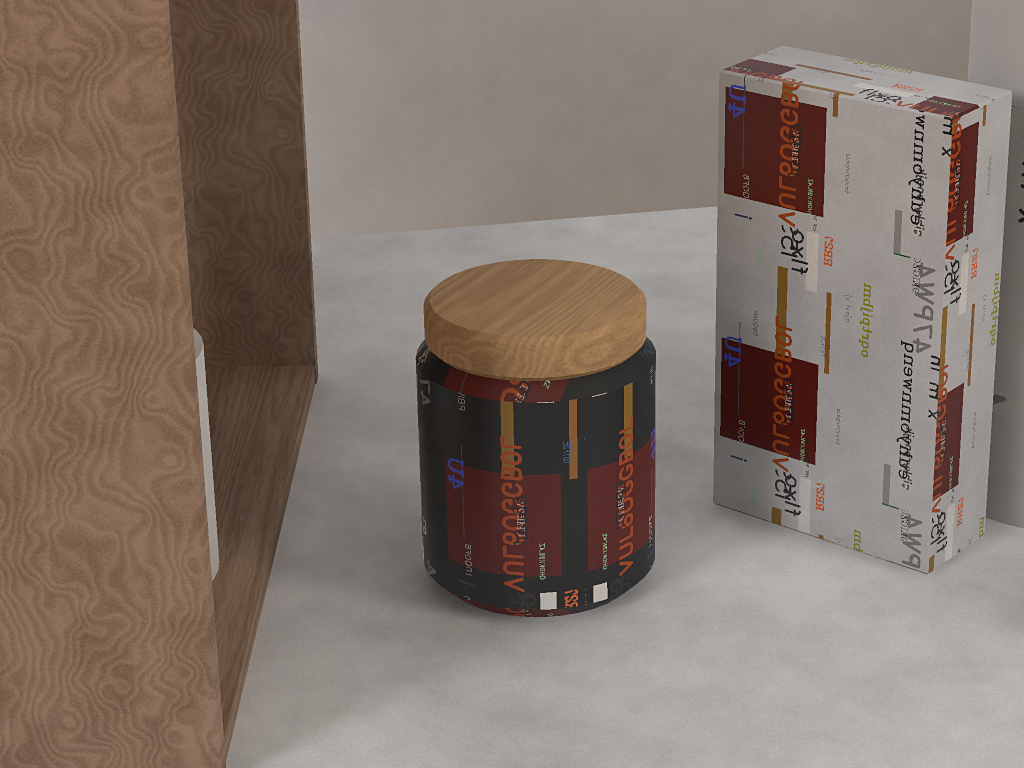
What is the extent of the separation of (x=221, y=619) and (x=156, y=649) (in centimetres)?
9.1

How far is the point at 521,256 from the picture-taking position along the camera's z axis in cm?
112.8

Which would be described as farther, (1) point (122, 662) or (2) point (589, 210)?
(2) point (589, 210)

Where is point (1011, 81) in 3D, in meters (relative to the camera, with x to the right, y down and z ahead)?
(0.162, -0.098, 0.820)

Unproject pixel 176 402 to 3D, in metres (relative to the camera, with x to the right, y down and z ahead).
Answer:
(-0.091, 0.005, 0.687)

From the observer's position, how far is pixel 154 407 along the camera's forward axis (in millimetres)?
688

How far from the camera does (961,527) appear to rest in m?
0.854

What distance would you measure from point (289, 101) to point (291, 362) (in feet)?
0.352

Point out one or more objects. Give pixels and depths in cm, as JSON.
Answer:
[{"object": "jar", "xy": [537, 436], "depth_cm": 79.0}]

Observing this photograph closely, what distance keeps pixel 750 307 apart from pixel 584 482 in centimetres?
9.9

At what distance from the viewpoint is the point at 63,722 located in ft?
2.389

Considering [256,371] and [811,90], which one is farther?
[256,371]

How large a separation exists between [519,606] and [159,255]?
0.204 meters

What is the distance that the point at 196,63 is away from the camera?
0.949 meters

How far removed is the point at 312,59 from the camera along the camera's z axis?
4.428ft

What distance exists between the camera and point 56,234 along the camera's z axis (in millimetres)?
668

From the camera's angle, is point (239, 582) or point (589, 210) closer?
point (239, 582)

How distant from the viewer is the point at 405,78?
4.472ft
